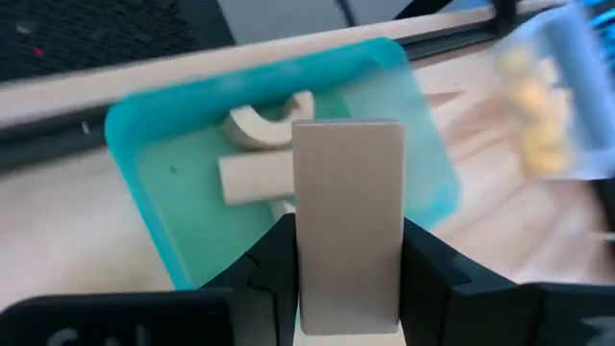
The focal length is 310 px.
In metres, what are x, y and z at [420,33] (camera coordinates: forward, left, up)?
(0.310, -0.110, 0.143)

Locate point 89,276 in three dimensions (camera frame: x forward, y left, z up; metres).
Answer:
(0.167, 0.119, -0.054)

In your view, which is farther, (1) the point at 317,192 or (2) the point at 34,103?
(2) the point at 34,103

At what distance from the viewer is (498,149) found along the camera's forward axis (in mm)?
359

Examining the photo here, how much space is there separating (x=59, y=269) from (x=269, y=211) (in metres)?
0.120

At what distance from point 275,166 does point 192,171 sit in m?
0.053

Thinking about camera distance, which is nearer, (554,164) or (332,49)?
(332,49)

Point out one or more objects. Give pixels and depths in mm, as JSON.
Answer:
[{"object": "pale wood bar", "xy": [348, 221], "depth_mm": 84}, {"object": "teal bin", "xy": [173, 192], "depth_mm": 191}, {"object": "pale arch", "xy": [261, 125], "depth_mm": 187}]

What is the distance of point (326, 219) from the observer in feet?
0.275

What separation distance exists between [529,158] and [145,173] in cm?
40.9

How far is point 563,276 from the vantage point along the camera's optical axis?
0.381 m

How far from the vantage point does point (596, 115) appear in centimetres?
39.3

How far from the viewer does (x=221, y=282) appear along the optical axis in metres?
0.063

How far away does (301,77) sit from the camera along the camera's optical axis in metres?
0.198

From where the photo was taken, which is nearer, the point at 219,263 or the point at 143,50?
the point at 219,263

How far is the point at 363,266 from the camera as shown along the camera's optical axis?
0.280 ft

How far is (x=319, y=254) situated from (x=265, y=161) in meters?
0.118

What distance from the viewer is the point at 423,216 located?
21.7 cm
